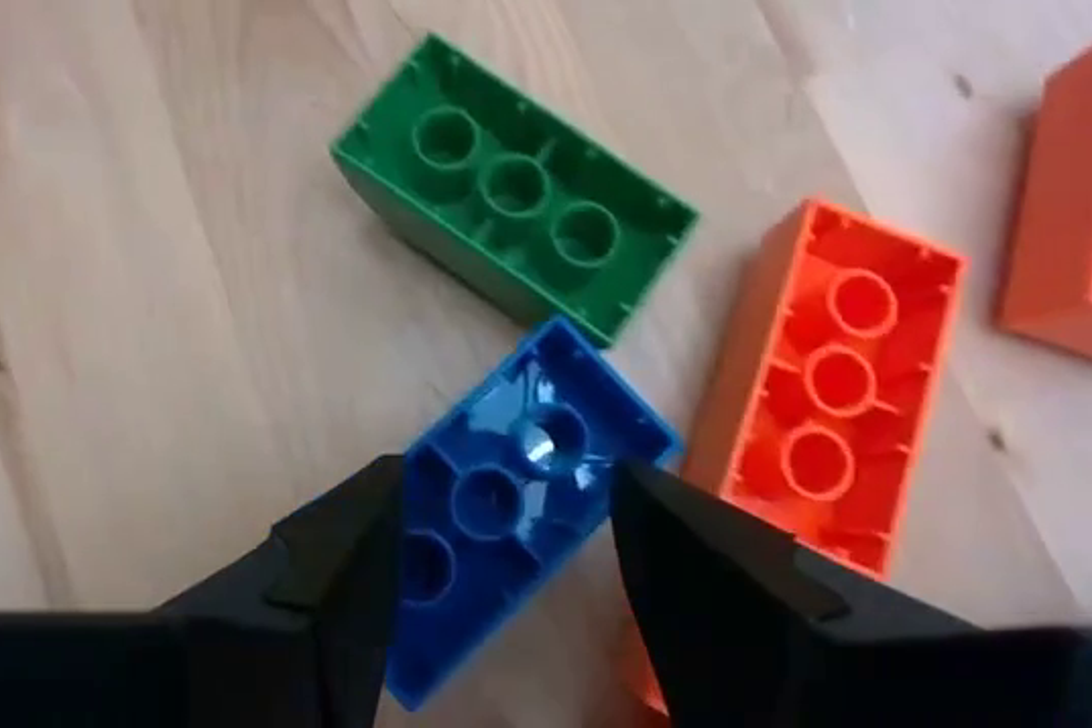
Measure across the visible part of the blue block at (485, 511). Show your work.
Physical size ≈ 3.1 cm
Opposite edges: (415, 442), (548, 574)
Size in the image = √((548 − 415)² + (574 − 442)²) = 187 px
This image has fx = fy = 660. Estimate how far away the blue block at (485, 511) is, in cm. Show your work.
Distance = focal length × physical size ÷ size in the image = 660 × 3.1 ÷ 187 = 10.9 cm
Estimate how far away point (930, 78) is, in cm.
15.7
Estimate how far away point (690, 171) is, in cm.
14.9
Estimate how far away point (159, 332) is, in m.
0.136
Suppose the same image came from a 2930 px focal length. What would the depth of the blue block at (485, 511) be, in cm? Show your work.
Distance = focal length × physical size ÷ size in the image = 2930 × 3.1 ÷ 187 = 48.6 cm
